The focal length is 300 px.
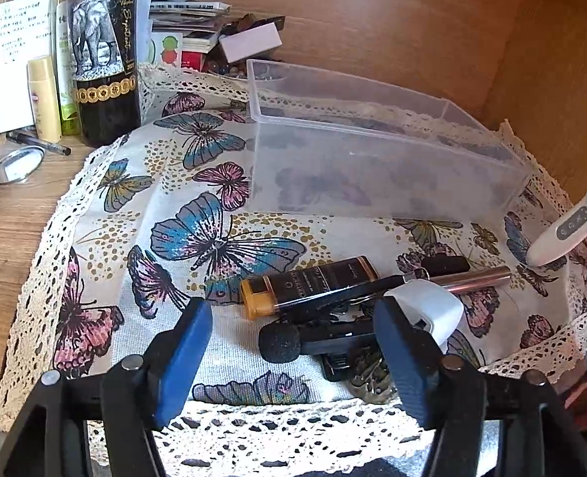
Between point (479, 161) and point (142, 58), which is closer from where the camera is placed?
point (479, 161)

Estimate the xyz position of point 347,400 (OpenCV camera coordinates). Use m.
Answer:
(0.025, 0.077, 0.127)

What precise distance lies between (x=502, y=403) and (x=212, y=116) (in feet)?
1.071

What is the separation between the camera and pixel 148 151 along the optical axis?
0.239 meters

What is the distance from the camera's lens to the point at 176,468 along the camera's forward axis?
0.089m

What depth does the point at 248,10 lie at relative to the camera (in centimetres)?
33.1

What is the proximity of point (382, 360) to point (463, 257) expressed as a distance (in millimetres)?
131

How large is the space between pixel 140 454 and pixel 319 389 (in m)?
0.099

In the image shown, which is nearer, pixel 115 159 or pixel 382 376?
pixel 382 376

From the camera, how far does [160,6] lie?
0.752ft

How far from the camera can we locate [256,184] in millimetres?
193

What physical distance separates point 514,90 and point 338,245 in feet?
1.627

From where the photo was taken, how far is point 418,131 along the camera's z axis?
0.357m

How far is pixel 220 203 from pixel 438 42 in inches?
18.02

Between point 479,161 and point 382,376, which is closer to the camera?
point 382,376

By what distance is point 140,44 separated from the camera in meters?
0.236

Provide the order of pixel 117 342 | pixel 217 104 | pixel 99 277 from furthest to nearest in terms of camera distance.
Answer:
1. pixel 217 104
2. pixel 99 277
3. pixel 117 342

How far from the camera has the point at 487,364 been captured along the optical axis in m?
0.150

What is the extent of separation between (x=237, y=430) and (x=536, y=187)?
1.710 feet

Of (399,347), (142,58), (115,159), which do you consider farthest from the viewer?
(142,58)

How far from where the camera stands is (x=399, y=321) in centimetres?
9.4

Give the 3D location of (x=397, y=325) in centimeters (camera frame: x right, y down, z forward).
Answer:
(3.4, 2.8, 9.2)

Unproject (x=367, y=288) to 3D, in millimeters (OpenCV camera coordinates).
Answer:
(41, 28, 164)
